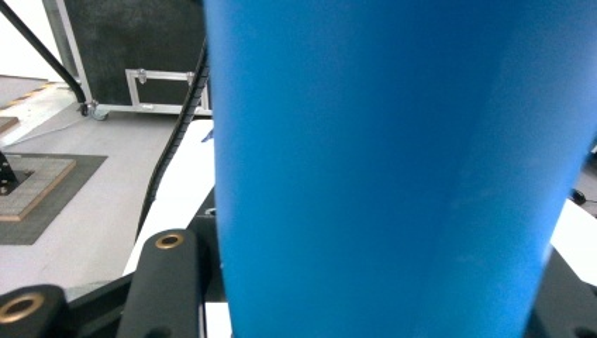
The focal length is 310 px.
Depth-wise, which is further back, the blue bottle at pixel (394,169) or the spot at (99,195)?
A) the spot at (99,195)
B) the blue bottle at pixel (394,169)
A
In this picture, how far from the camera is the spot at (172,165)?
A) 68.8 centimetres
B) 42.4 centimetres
B
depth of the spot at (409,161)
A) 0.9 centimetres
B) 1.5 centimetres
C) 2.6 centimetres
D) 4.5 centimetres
D
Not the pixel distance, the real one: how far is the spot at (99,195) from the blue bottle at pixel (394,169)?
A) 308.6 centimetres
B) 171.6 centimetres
B
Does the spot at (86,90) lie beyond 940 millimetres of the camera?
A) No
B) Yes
B
